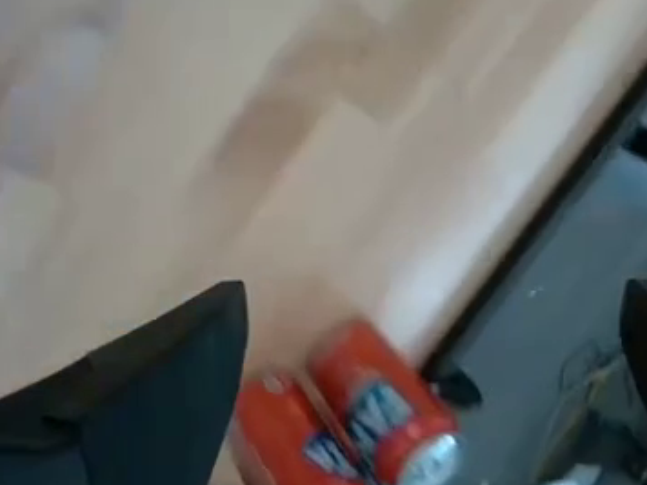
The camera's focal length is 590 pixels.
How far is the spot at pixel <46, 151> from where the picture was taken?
Roughly 31.1 centimeters.
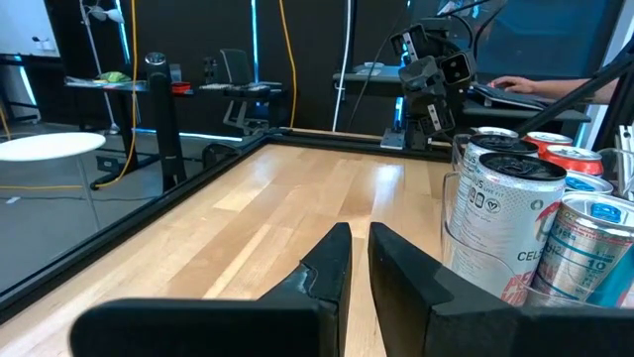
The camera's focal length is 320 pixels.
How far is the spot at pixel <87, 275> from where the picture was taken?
Roughly 34.0 centimeters.
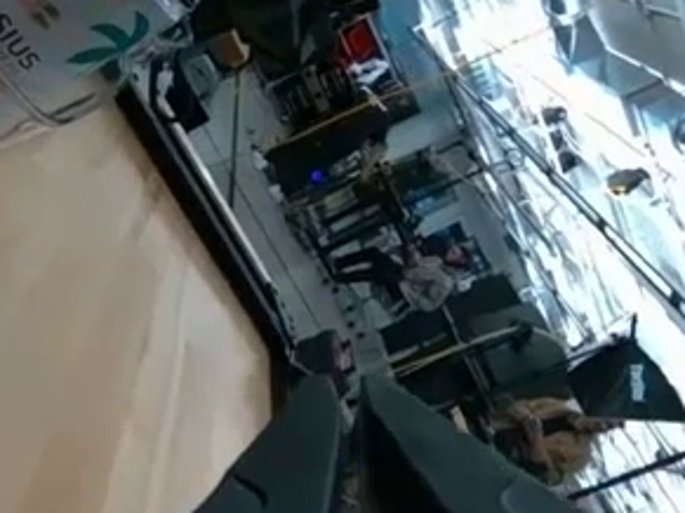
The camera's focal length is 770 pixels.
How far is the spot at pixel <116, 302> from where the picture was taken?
Roughly 49.1 centimeters.
